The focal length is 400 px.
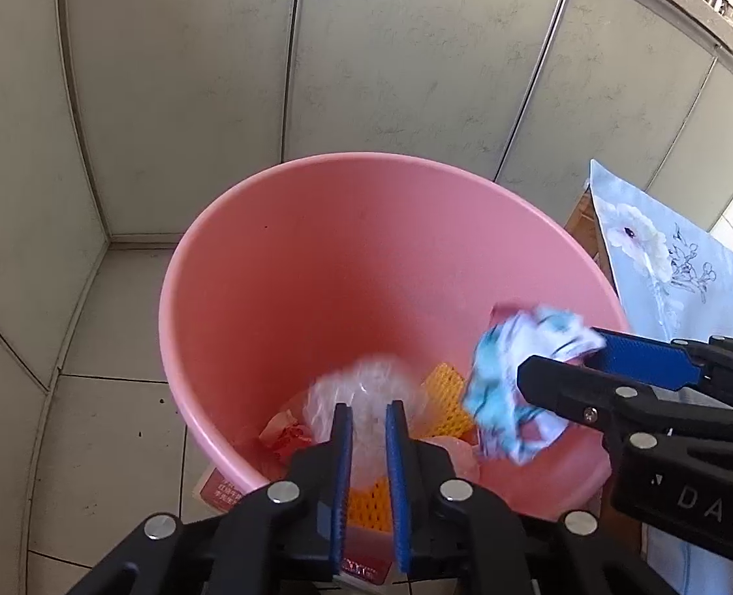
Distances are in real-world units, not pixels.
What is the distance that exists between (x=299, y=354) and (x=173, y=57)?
509 millimetres

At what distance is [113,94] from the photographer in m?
0.502

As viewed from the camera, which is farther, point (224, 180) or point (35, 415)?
point (224, 180)

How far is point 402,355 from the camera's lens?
0.343 m

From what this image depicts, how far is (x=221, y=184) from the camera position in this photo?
678mm

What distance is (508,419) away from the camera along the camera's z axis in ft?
0.464

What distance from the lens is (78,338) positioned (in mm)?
615

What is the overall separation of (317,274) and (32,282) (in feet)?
1.690

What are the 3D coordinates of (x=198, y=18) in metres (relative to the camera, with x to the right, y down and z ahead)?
(-0.244, -0.408, 0.445)

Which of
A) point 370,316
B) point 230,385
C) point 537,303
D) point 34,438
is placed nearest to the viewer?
point 230,385

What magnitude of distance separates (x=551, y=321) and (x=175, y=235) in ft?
2.534

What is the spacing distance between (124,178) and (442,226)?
645 millimetres

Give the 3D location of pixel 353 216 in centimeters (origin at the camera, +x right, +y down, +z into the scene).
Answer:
(-0.9, -5.3, 26.0)

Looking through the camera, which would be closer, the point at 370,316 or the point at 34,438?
the point at 370,316

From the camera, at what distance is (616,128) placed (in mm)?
630

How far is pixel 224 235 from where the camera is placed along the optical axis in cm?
19.2

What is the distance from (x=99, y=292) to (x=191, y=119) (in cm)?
39.4

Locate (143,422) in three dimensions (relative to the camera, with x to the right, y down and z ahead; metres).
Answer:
(-0.361, 0.198, 0.558)

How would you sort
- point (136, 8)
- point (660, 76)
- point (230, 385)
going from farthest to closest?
point (660, 76), point (136, 8), point (230, 385)

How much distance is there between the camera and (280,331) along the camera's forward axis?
0.912 ft

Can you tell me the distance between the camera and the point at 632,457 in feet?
0.230

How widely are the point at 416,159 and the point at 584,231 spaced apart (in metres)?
0.163

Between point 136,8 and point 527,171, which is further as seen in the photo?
point 527,171
